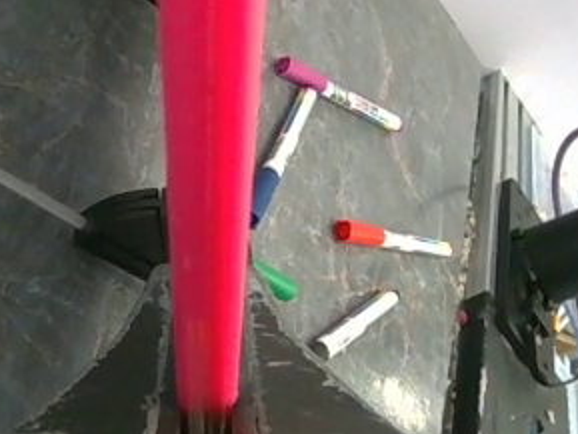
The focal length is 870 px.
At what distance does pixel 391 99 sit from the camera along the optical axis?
636mm

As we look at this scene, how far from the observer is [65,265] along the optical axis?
0.300 meters

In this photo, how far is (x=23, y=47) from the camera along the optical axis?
12.79 inches

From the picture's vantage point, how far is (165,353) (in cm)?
10.1

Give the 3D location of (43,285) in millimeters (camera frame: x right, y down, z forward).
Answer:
(-83, 23, 288)

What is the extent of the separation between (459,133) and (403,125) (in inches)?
4.56

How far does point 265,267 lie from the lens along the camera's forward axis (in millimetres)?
391

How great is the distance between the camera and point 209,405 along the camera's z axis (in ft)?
0.288

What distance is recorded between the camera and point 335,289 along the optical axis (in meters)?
0.453

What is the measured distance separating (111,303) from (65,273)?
0.023 meters

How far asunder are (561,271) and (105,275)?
17.71 inches

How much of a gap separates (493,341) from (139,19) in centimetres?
33.5

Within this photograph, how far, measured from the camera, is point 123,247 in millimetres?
315

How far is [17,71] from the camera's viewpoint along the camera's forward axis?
317 millimetres

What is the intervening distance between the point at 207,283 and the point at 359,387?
370 millimetres

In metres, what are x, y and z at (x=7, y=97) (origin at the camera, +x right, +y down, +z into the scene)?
(-0.103, -0.044, 0.307)

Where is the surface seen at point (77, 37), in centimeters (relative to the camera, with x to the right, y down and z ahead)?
(-9.0, -7.6, 35.6)
